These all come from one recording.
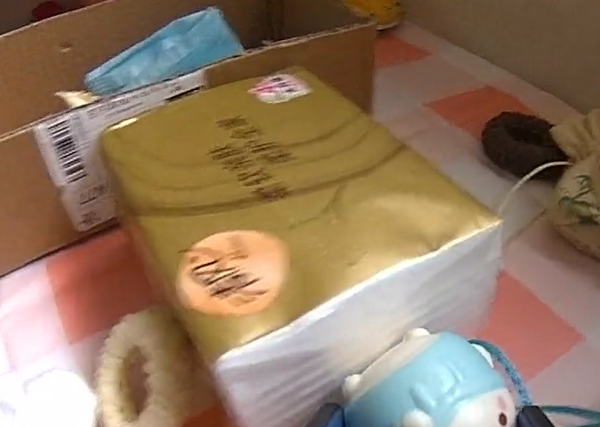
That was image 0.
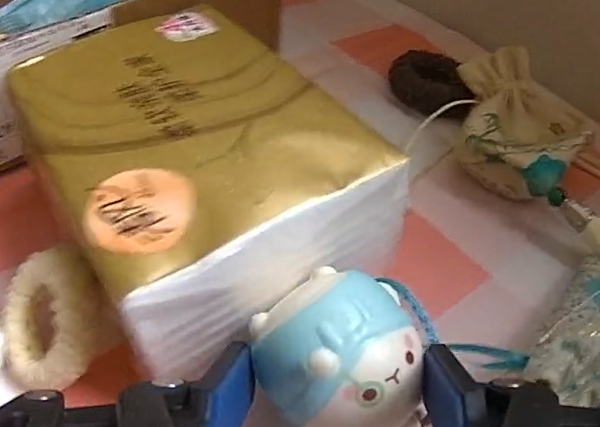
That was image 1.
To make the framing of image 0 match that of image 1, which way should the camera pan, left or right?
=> right
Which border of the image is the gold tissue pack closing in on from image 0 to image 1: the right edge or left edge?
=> left edge
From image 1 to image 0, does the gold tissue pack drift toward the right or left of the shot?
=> right
